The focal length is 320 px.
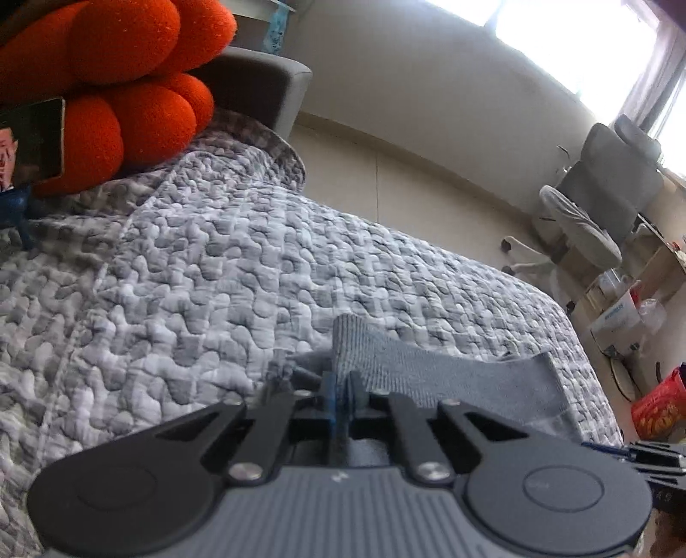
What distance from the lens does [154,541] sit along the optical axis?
0.036 meters

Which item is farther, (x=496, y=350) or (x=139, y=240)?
(x=496, y=350)

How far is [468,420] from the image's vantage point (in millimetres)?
84

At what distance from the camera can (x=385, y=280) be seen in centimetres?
32.3

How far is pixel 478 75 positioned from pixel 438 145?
589mm

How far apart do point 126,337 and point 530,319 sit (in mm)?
455

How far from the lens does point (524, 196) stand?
6.723 feet

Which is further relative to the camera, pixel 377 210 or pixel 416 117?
pixel 416 117

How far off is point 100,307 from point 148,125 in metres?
0.232

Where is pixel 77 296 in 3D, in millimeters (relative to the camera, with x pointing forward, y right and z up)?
(194, -209, 4)

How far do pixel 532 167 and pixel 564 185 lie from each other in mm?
685

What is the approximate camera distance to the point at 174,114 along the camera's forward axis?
30.5cm

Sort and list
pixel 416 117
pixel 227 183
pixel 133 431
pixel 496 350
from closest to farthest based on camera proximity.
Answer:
pixel 133 431 < pixel 496 350 < pixel 227 183 < pixel 416 117

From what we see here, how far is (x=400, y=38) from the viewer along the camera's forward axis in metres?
1.434

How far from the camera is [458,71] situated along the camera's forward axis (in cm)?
153.4

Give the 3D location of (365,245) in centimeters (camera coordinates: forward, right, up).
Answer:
(35.9, 3.0, 6.4)

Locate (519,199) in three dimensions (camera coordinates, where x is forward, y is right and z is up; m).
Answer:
(2.070, 1.366, 0.777)

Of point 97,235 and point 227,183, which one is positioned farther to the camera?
point 227,183

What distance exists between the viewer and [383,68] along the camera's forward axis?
5.210 ft

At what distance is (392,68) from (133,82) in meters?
1.860

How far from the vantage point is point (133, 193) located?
0.919 ft

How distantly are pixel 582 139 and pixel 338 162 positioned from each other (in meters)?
1.862

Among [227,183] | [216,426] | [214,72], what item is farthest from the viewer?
[214,72]
